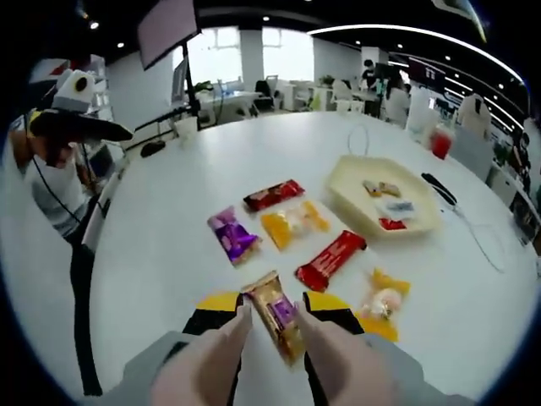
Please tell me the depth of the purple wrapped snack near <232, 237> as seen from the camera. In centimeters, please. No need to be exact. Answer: 20
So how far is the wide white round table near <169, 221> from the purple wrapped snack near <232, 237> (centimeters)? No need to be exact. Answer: 12
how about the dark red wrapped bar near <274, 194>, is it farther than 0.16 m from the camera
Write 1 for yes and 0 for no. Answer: 1
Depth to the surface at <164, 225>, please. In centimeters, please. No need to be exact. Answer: 24
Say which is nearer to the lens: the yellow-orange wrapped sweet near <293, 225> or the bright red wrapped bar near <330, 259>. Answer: bright red wrapped bar
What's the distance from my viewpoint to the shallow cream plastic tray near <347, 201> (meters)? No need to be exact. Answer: 0.22
